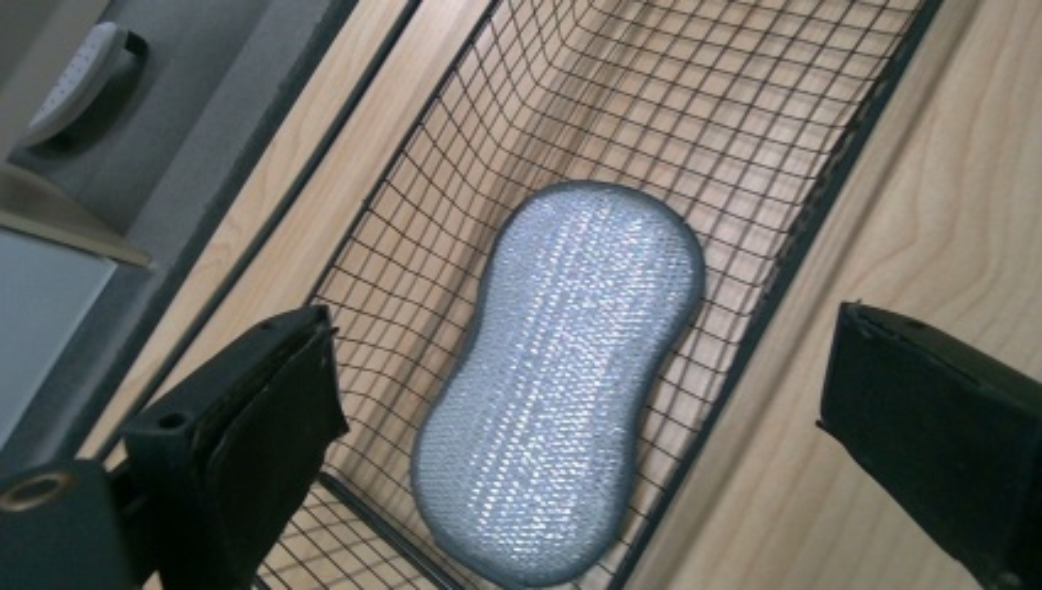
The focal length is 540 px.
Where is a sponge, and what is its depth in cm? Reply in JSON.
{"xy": [559, 369], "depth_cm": 22.2}
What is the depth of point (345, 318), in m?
0.29
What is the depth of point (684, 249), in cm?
22.1
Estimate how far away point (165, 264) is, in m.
1.29
